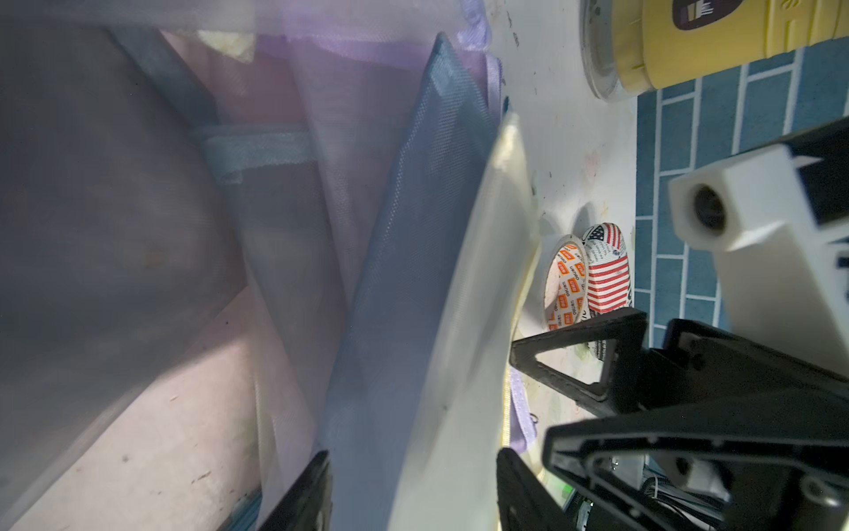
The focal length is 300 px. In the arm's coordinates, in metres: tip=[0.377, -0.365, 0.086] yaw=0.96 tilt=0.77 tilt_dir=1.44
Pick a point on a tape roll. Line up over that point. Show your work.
Tape roll: pixel (552, 306)
Spot straight below the gripper: (329, 374)
Gap right in the picture ≈ 0.224 m
Gap up in the picture ≈ -0.003 m
Picture right, in the arm's axes = (cos(yaw), sin(yaw)) = (cos(0.96), sin(0.96)) = (0.574, 0.819)
Picture up, in the arm's axes = (-sin(yaw), cos(yaw)) = (-0.819, 0.574)
Move = gap right * picture right + gap up * picture up = 0.224 * (0.574, 0.819) + (-0.003) * (-0.819, 0.574) = (0.131, 0.182) m
Target = tip + move = (0.377, -0.365) + (0.131, 0.182) = (0.508, -0.183) m
Distance to move = sqrt(0.131^2 + 0.182^2) = 0.224 m
Lined up before moving (within 0.02 m)? 0.224 >= 0.02, so no
